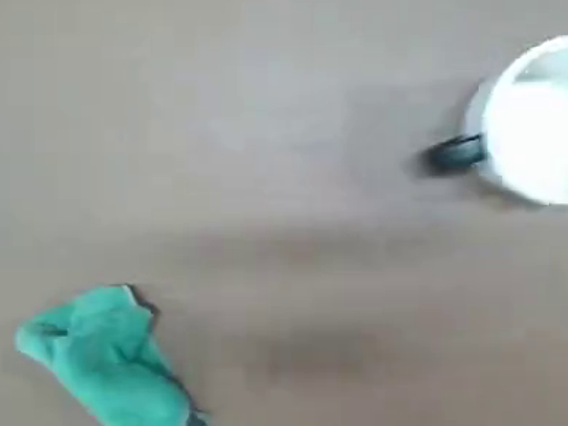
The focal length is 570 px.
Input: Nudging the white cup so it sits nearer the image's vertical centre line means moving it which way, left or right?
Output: Left
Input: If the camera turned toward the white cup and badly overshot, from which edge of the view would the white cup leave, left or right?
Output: Left
